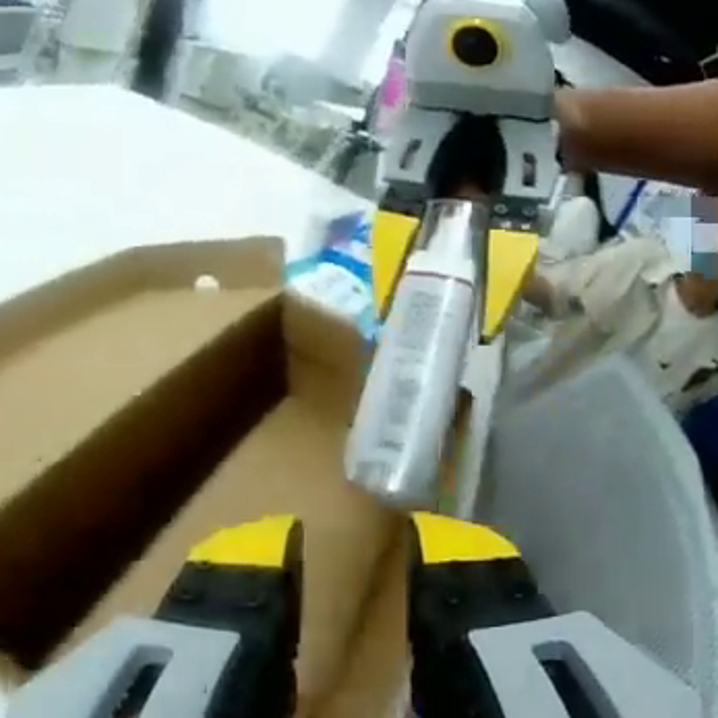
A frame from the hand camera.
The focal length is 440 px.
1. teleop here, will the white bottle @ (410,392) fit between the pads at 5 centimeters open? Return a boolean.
true
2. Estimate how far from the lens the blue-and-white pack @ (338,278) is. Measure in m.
0.477
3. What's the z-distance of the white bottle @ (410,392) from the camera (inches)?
5.3
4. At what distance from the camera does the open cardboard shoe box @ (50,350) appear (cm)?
24.1
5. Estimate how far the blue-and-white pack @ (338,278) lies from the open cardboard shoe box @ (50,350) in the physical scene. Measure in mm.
309
